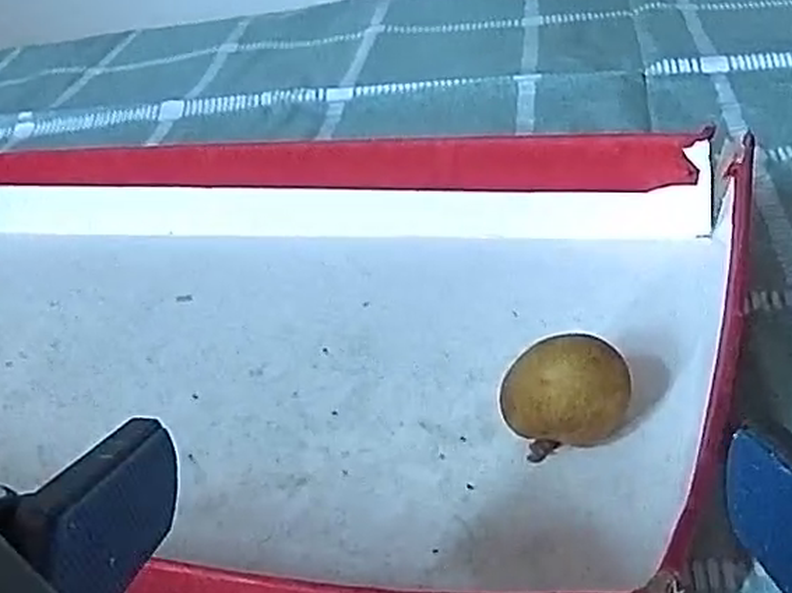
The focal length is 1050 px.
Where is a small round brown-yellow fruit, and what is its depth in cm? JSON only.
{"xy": [569, 387], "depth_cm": 23.2}
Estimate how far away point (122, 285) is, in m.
0.347
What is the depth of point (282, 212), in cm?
35.9
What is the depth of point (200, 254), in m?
0.357
